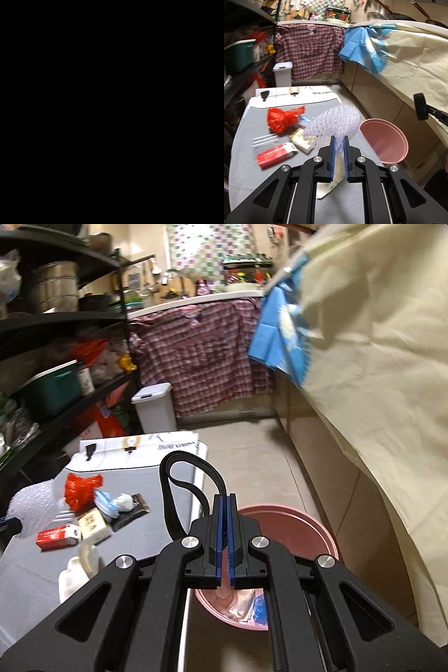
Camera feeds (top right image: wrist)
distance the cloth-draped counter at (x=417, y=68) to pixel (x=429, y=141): 34.9 cm
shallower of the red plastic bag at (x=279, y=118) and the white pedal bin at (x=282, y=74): the red plastic bag
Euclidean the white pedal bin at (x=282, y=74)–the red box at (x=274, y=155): 86.4 cm
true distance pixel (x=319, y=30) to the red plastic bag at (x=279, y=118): 107.7 cm
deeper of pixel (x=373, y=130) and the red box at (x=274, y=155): pixel (x=373, y=130)
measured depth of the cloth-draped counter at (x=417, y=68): 35.2 cm
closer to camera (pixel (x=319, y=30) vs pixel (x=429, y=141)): pixel (x=429, y=141)
